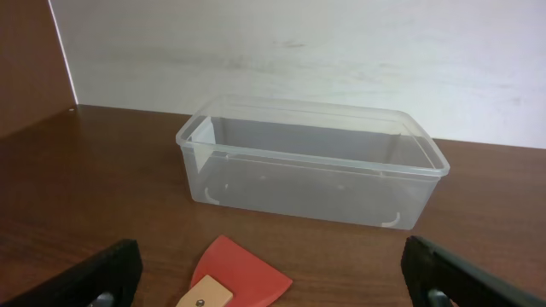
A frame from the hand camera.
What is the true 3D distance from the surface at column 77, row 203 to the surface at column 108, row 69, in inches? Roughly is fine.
~15 inches
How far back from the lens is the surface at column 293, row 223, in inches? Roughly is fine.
Roughly 14 inches.
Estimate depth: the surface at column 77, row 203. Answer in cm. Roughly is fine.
Roughly 36 centimetres from the viewpoint.
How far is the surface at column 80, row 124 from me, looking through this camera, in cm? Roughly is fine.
Its depth is about 58 centimetres.
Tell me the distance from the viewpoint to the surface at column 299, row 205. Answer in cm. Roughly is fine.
I'd estimate 35 centimetres.
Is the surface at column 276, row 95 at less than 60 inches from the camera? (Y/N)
Y
